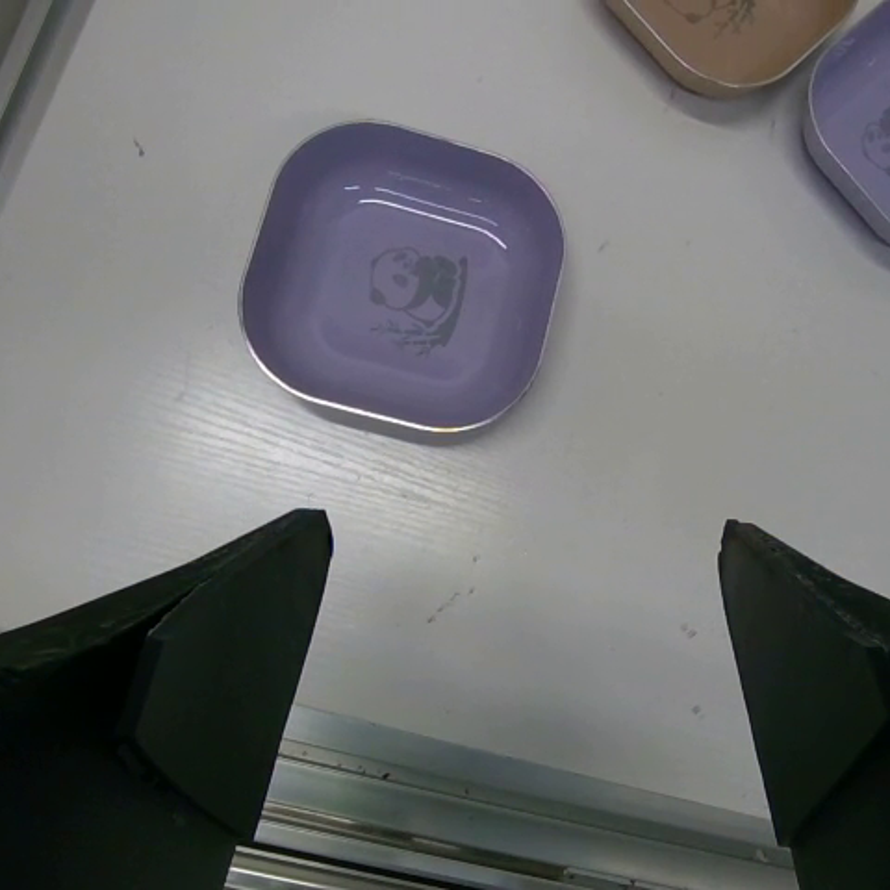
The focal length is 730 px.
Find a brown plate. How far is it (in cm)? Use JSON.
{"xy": [724, 47], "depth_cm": 42.7}
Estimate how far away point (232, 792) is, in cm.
10.7
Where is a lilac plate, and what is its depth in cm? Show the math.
Pixel: (403, 279)
Endpoints: (258, 236), (549, 319)
Apparent size = √((549 − 258)² + (319 − 236)²) = 303 px
Real size ≈ 14.3 cm
Distance = focal length × real size / apparent size = 730 × 14.3 / 303 = 34.5 cm
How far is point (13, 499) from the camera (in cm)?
33.2
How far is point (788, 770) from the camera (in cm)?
10.6
